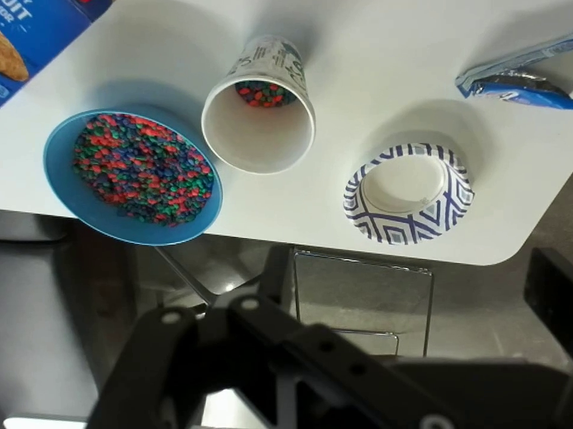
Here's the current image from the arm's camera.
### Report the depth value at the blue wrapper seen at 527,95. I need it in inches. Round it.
15

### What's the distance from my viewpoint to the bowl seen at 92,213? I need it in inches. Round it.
20

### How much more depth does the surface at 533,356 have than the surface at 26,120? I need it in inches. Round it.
67

